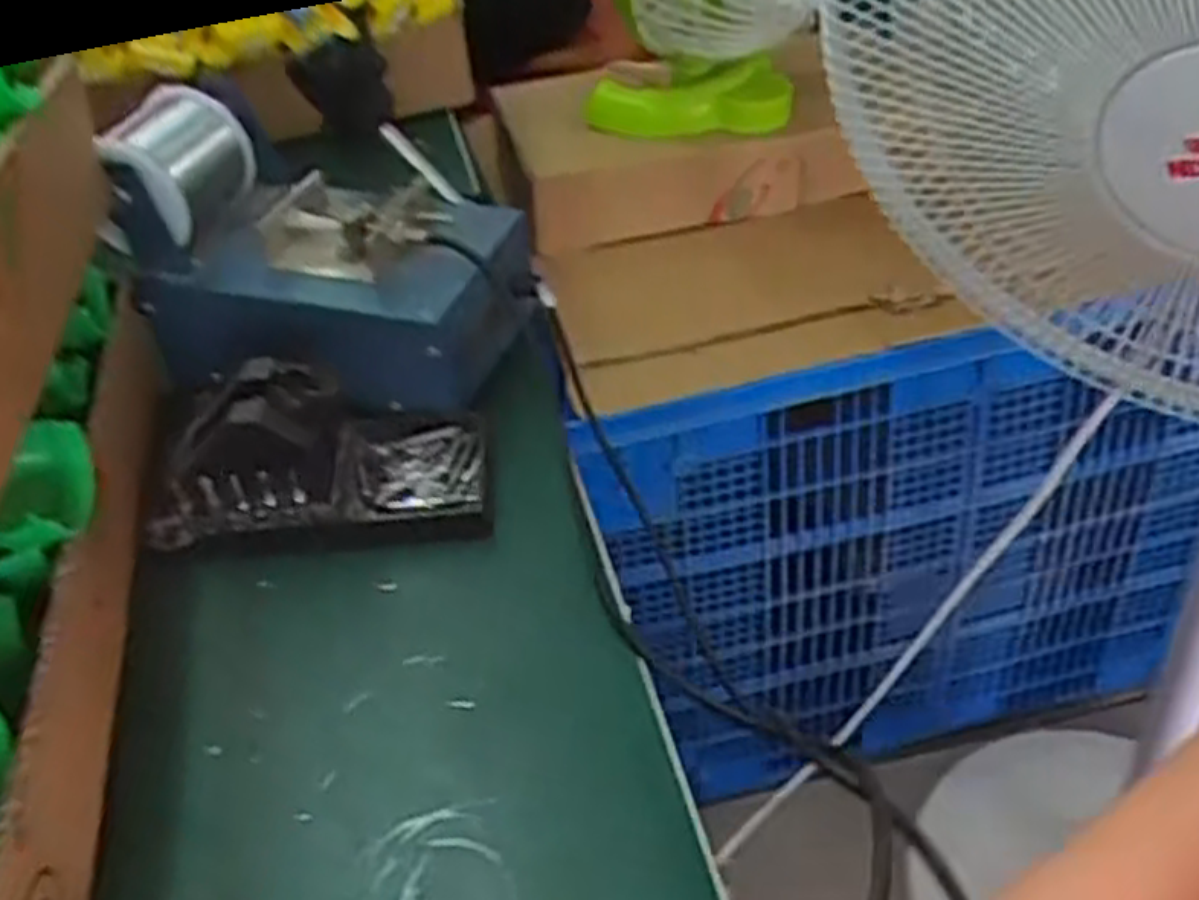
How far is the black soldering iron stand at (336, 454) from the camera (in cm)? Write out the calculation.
Edges: (157, 460), (489, 439)
Physical size: about 15.4 cm
Size in pixels = sqrt((489 - 157)^2 + (460 - 439)^2) = 333 px
Focal length: about 1160 px
Distance = focal length * physical size / size in pixels = 1160 * 15.4 / 333 = 53.6 cm
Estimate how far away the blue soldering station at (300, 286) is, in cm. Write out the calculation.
Edges: (94, 142), (531, 308)
Physical size: about 24.3 cm
Size in pixels = sqrt((531 - 94)^2 + (308 - 142)^2) = 467 px
Distance = focal length * physical size / size in pixels = 1160 * 24.3 / 467 = 60.4 cm
